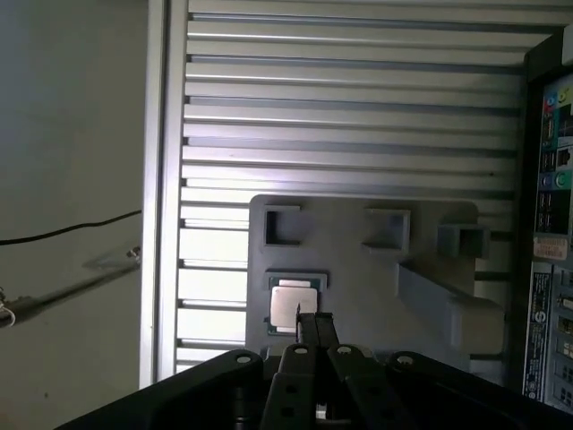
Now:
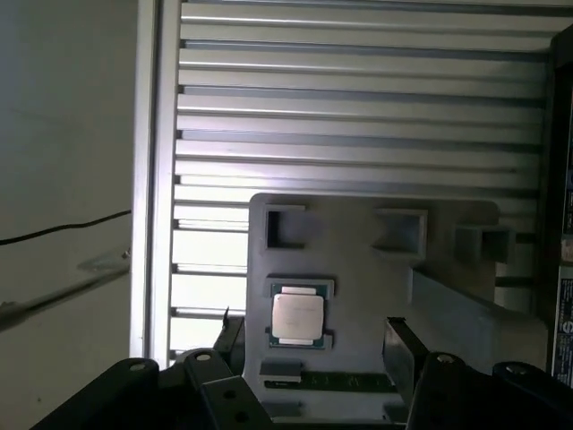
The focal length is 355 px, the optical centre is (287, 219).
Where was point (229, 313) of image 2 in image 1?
[232, 304]
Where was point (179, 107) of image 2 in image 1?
[185, 116]
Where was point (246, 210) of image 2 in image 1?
[247, 210]
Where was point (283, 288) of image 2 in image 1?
[280, 282]
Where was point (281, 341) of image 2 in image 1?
[278, 330]
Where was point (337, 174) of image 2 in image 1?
[330, 177]
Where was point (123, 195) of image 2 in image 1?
[127, 196]
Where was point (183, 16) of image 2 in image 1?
[189, 33]
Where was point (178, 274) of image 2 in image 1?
[185, 269]
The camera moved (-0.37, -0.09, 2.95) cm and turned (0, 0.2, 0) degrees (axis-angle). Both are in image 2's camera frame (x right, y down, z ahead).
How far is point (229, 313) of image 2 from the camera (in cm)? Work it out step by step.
In image 1: (232, 304)
Lens distortion: small
Without the rotation = (232, 304) rotated by (0, -0.2, 0) degrees = (231, 304)
Shift in y = 304 - 313 = -9 px, too small to triangulate
Depth by eye ~ 31.6 cm
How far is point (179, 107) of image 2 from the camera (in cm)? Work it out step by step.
In image 1: (185, 116)
Lens distortion: small
Without the rotation = (185, 116) rotated by (0, -0.2, 0) degrees = (184, 116)
Shift in y = 116 - 107 = 9 px, too small to triangulate
Depth by eye ~ 31.0 cm
